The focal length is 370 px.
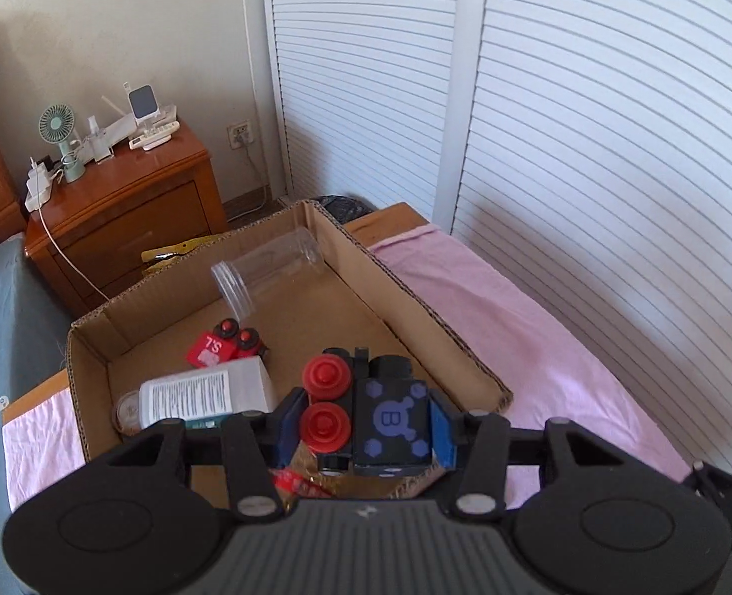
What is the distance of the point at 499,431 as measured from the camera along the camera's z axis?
8.8 centimetres

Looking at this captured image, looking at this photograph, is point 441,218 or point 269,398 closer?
point 269,398

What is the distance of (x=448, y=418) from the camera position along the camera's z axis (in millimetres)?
111

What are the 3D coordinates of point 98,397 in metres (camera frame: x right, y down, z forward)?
(-0.217, 0.079, 0.238)

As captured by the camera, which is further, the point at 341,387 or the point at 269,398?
the point at 269,398

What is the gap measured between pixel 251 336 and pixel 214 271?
0.064 meters

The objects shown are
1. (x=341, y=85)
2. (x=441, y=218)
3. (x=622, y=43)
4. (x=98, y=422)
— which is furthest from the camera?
(x=341, y=85)

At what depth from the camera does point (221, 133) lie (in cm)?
108.8

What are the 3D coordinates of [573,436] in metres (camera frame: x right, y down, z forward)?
(0.054, 0.036, 0.081)

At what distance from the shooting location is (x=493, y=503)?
0.058m

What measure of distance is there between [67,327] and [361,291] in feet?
2.555

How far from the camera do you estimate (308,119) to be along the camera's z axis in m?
0.997

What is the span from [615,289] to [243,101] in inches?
45.85

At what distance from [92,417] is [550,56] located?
1.937 ft

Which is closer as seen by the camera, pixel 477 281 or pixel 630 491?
pixel 630 491

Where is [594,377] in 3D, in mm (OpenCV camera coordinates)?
(206, 70, 285)

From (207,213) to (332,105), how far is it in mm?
412

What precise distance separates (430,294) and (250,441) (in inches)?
11.26

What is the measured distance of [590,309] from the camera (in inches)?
19.21

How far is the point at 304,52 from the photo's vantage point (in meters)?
0.830

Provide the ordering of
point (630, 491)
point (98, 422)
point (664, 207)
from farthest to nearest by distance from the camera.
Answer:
1. point (664, 207)
2. point (98, 422)
3. point (630, 491)

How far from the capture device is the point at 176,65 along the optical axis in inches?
32.98

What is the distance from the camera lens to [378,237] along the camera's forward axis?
0.409 meters
